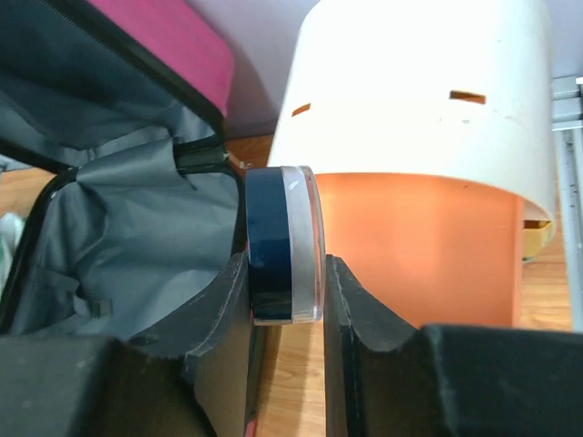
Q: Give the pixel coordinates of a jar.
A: (282, 240)
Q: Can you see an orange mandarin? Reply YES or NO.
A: NO.
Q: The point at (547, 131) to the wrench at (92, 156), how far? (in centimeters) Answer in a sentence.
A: I can't spot any wrench.
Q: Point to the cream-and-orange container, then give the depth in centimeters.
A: (424, 118), 24.1 centimetres
